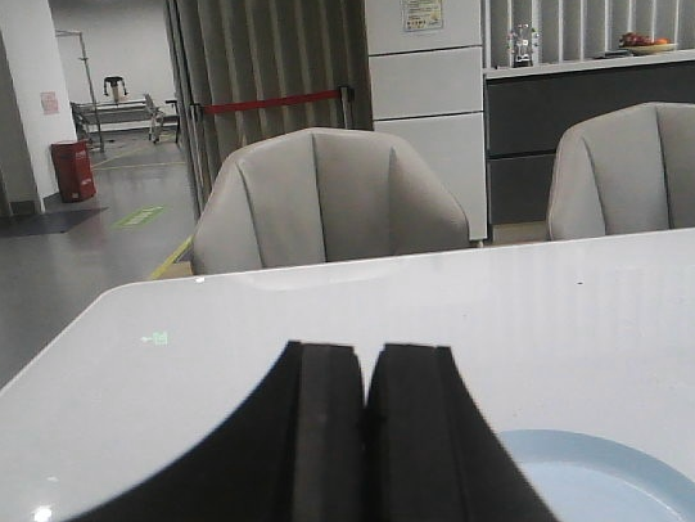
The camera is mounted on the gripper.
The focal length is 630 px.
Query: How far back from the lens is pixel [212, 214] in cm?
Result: 111.7 cm
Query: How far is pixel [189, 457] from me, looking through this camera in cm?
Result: 8.1 cm
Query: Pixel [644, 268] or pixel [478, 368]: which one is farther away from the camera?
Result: pixel [644, 268]
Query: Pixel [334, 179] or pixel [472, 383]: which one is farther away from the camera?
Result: pixel [334, 179]
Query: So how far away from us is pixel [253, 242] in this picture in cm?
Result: 115.6 cm
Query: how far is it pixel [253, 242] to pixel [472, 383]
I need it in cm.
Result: 68.5 cm
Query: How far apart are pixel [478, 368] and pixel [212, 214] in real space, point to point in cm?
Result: 67.6 cm
